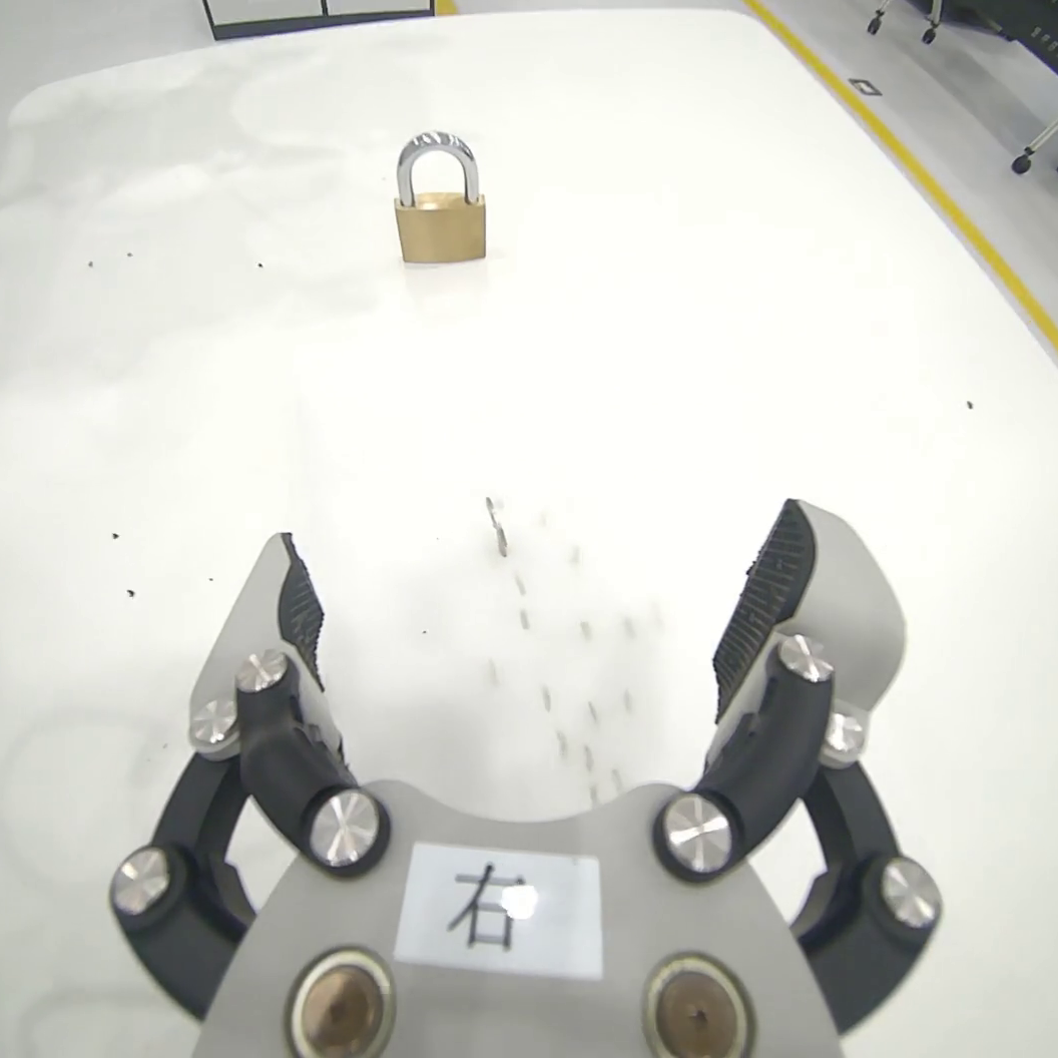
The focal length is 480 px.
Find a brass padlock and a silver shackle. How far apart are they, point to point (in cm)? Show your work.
Brass padlock: pixel (442, 225), depth ≈ 24.3 cm
Silver shackle: pixel (428, 141), depth ≈ 22.1 cm
Offset across the image ≈ 2.9 cm
Depth offset = 24.3 - 22.1 = 2.2 cm
Distance = √(offset across the image² + depth offset²) = √(2.9² + 2.2²) = 3.6 cm
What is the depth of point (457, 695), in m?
0.176
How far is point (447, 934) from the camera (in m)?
0.048
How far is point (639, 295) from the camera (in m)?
0.251
